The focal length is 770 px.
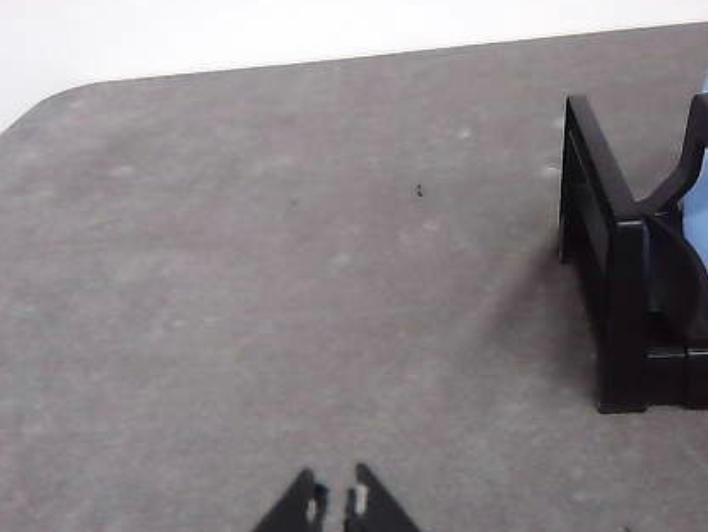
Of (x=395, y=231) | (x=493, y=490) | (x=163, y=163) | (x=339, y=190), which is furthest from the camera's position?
(x=163, y=163)

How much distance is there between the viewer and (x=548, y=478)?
0.869 ft

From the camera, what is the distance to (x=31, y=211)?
0.510m

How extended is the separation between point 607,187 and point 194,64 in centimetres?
52.9

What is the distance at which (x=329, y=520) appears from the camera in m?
0.117

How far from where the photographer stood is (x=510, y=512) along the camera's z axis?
25.4cm

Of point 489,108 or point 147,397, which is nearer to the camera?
point 147,397

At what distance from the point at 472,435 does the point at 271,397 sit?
85 millimetres

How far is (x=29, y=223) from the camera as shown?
49.4cm

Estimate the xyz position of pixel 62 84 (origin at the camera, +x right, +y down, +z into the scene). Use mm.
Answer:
(-275, -171, 738)

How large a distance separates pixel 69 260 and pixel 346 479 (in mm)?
246

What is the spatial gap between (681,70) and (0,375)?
49.5 centimetres

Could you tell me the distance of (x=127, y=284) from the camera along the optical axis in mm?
410

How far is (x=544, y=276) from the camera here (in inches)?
14.64

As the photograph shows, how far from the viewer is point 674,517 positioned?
24.6cm

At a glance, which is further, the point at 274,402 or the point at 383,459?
the point at 274,402

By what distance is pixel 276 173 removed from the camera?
20.19 inches

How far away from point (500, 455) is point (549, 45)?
0.481 m

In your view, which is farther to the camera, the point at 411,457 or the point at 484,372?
the point at 484,372

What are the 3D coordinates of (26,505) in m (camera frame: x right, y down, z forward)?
(-0.121, 0.088, 0.281)

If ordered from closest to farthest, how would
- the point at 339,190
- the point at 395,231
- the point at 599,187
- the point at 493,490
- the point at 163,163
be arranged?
the point at 493,490 < the point at 599,187 < the point at 395,231 < the point at 339,190 < the point at 163,163

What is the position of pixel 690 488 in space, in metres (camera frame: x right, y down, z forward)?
(0.110, 0.073, 0.255)

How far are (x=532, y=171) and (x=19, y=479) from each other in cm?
32.4
